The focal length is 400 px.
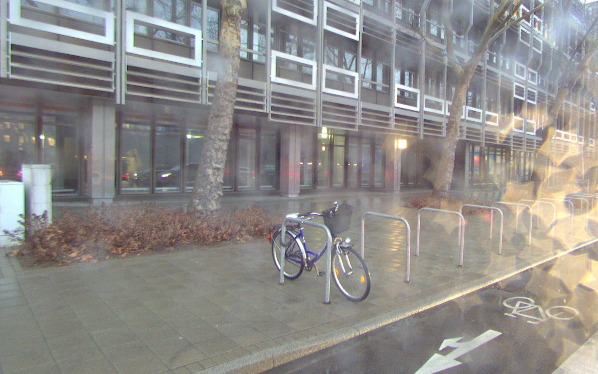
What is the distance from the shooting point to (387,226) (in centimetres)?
1010

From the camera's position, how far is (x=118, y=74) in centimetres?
1099

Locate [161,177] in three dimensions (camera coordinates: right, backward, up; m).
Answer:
(-9.38, -27.73, 0.63)

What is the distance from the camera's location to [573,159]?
4252cm

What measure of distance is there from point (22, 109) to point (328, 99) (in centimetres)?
1070

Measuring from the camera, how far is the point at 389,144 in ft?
72.1

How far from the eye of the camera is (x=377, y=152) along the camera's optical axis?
27619 millimetres

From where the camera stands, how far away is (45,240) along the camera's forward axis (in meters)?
6.19

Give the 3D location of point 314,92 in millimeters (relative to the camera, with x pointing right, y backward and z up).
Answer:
(632, -15693, 3629)

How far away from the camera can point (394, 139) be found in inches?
855

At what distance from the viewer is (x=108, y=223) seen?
22.1 feet

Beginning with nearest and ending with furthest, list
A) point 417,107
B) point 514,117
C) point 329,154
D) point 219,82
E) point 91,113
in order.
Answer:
point 219,82, point 91,113, point 417,107, point 329,154, point 514,117

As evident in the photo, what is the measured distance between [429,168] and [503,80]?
786 centimetres

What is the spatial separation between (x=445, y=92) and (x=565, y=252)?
53.3 ft

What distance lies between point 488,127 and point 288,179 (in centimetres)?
1630

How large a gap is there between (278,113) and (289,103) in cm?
90

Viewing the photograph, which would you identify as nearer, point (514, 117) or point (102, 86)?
point (102, 86)

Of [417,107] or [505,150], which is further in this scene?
[505,150]

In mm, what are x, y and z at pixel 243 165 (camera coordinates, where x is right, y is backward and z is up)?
(-2709, -19778, 1046)

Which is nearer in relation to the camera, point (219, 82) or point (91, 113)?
point (219, 82)

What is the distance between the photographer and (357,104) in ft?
57.0

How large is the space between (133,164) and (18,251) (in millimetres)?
27685

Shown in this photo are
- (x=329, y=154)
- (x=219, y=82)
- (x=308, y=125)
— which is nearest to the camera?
(x=219, y=82)
